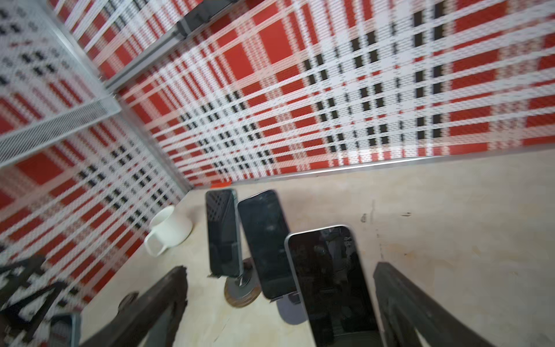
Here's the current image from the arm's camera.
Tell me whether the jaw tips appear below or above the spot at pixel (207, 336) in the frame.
Above.

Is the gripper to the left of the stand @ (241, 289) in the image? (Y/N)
N.

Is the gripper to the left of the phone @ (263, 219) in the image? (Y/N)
N.

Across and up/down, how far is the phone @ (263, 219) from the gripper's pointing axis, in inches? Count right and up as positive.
-1.1, -4.4

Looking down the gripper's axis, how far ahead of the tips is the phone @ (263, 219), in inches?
6.9

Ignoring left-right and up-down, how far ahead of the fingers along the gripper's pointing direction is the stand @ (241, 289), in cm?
18.1

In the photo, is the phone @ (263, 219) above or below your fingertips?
Above.

